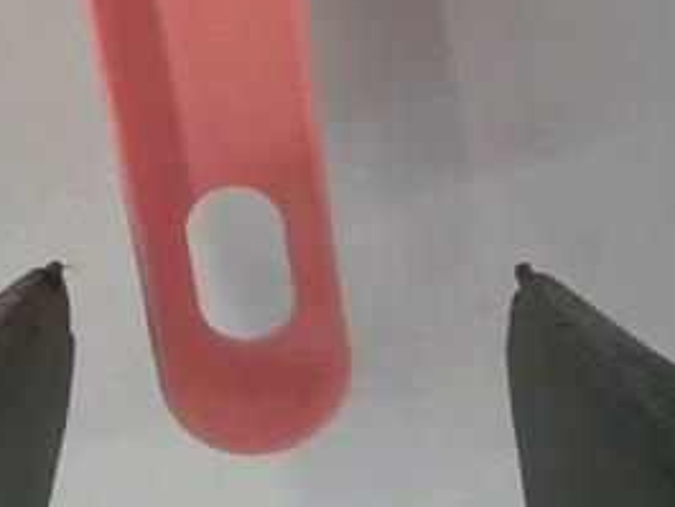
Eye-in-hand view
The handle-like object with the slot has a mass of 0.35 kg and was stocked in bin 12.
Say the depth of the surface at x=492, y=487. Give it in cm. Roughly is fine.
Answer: 24 cm
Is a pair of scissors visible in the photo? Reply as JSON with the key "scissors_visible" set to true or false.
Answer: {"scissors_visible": false}
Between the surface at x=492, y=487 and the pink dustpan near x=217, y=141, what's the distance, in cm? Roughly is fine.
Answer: 12 cm
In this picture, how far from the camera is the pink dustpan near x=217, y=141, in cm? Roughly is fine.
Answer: 14 cm
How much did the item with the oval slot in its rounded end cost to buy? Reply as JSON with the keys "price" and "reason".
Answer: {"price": null, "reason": "The photo can't show what the item cost."}
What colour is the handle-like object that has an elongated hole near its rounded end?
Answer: It is a pinkish red.
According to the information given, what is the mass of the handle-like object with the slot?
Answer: Its mass is 0.35 kg.
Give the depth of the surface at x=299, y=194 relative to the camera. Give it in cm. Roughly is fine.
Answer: 15 cm
